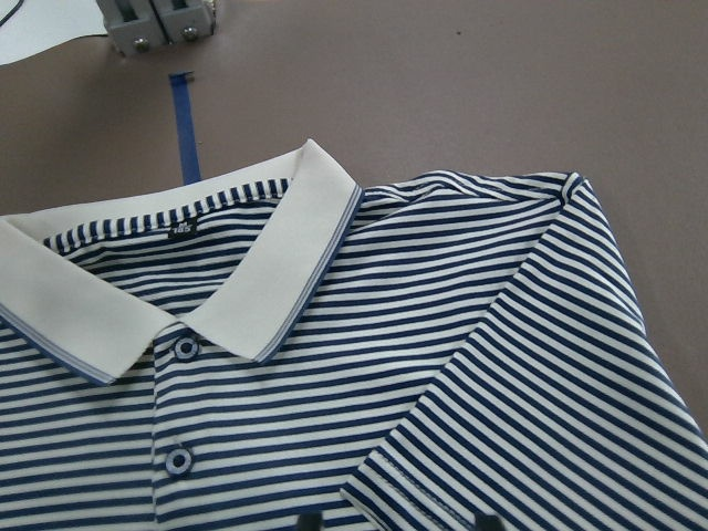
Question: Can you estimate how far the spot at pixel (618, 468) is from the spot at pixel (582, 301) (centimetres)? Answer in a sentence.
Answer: The direct distance between the spot at pixel (582, 301) and the spot at pixel (618, 468) works out to 7.0 centimetres.

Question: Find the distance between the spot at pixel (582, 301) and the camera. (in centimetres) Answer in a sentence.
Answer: From where the picture was taken, the spot at pixel (582, 301) is about 23.0 centimetres away.

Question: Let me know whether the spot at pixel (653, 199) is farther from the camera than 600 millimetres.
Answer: No.

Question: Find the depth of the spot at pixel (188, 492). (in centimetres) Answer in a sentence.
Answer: The camera sees the spot at pixel (188, 492) at a depth of 20.3 centimetres.

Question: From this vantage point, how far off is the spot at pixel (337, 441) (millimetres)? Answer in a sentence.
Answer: Seen from the camera, the spot at pixel (337, 441) lies at a depth of 215 millimetres.

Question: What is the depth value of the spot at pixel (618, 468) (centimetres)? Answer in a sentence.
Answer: The spot at pixel (618, 468) sits 19.9 centimetres from the camera.

